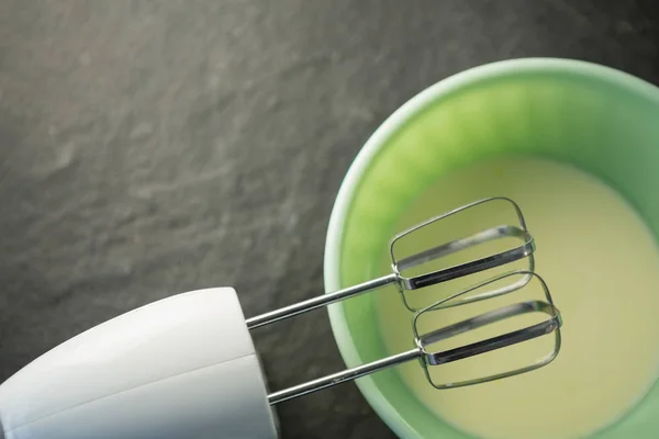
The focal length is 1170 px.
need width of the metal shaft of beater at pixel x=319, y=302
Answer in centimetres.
0.6 cm
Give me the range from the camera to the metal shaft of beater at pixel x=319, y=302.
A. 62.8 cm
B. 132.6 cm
A. 62.8 cm
